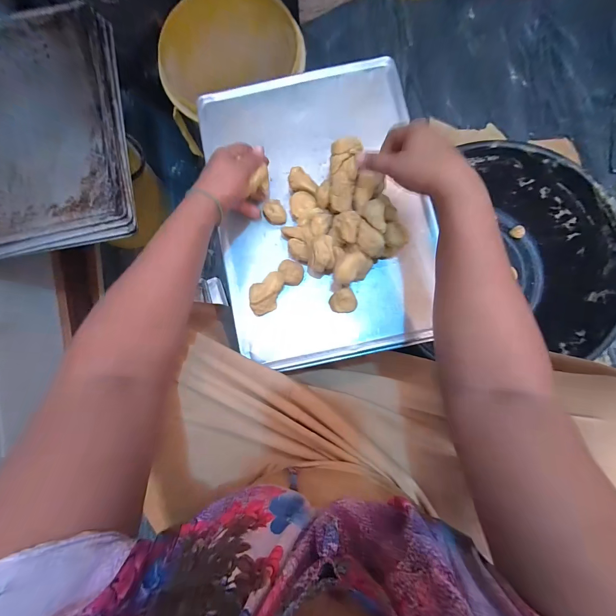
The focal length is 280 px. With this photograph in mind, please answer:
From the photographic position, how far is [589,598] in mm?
159

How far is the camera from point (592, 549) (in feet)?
0.556

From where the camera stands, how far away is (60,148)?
0.522 meters

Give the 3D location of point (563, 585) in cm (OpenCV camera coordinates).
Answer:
(15.2, 16.5, 16.9)

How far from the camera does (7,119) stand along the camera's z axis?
0.511 meters

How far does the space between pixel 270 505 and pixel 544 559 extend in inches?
7.88

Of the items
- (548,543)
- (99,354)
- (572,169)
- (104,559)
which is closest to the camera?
(104,559)

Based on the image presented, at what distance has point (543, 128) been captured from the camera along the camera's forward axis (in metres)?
0.828

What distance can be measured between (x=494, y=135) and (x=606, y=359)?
0.686 metres

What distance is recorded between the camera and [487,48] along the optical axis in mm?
862

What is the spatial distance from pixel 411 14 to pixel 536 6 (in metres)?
0.359

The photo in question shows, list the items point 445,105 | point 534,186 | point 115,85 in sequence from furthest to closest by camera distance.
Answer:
point 445,105
point 534,186
point 115,85

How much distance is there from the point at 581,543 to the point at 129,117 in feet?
3.408

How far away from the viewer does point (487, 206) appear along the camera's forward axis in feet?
0.875

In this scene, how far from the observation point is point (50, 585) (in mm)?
136

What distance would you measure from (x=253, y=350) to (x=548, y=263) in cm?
82.7

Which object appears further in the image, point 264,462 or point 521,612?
point 264,462

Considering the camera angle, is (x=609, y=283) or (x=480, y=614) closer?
(x=480, y=614)

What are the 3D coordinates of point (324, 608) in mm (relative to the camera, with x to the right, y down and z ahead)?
(11, 203, 192)

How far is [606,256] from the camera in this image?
0.660m

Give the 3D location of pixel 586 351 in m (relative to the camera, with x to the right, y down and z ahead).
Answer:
(0.606, 0.094, 0.616)

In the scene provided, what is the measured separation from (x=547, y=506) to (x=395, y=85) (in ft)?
1.847
